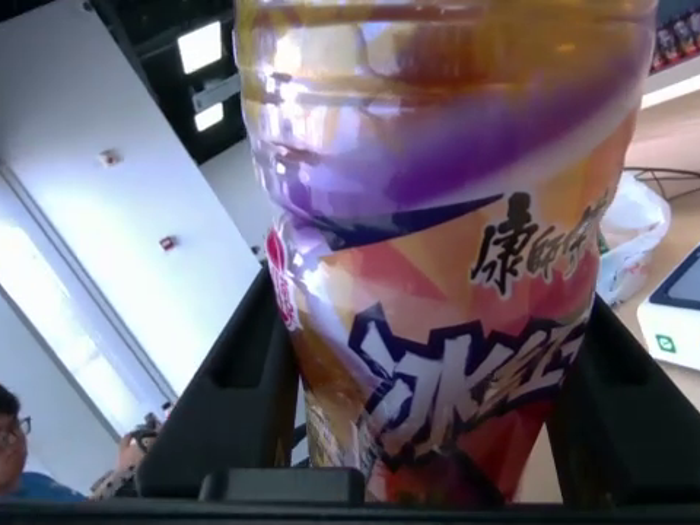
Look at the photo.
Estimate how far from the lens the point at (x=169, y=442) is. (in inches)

2.8 inches

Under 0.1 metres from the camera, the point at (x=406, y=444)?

yes

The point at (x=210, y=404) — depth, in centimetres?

7.7 centimetres

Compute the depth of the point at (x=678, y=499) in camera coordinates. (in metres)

0.061 metres

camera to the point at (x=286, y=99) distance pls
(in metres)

0.065 metres

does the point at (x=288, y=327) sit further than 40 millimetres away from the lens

yes

